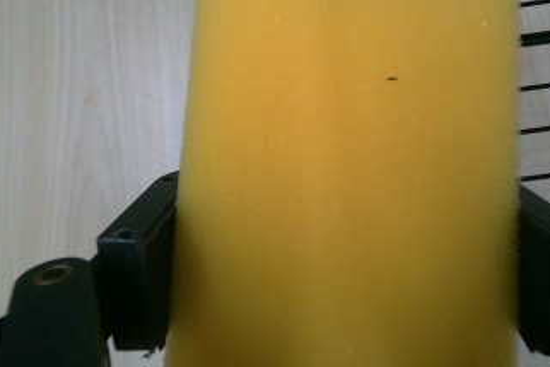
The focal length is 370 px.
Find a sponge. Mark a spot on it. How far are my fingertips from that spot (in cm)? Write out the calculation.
Where the fingertips would meet: at (324, 183), depth ≈ 11.2 cm
Sponge: at (347, 163), depth ≈ 7.1 cm
Forward = object depth − fingertip depth = 7.1 − 11.2 = -4.1 cm
Right of the fingertips ≈ 0.1 cm
Down from the fingertips ≈ -0.6 cm
Distance = √(forward² + right² + down²) = √((-4.1)² + 0.1² + (-0.6)²) = 4.1 cm
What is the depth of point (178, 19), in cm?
19.5
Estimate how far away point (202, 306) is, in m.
0.071
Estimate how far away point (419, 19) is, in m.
0.073
